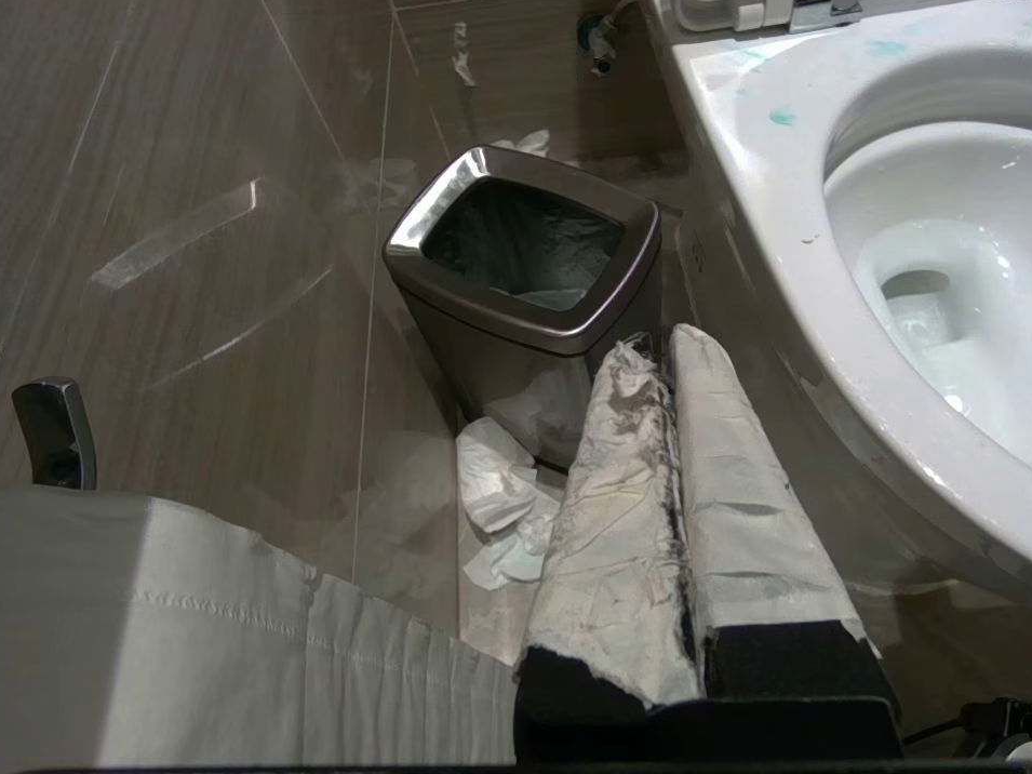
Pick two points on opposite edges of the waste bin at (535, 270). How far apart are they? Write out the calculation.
True size: about 27.9 cm
Edge pixels: (452, 387), (601, 180)
Apparent size = sqrt((601 - 452)^2 + (387 - 180)^2) = 255 px
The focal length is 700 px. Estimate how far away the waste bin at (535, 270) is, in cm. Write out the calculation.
Distance from the camera = focal length * true size / apparent size = 700 * 27.9 / 255 = 76.6 cm
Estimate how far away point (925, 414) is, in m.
0.384
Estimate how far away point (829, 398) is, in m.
0.417
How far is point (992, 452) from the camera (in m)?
0.368
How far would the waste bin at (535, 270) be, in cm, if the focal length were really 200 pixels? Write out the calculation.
Distance from the camera = focal length * true size / apparent size = 200 * 27.9 / 255 = 21.9 cm
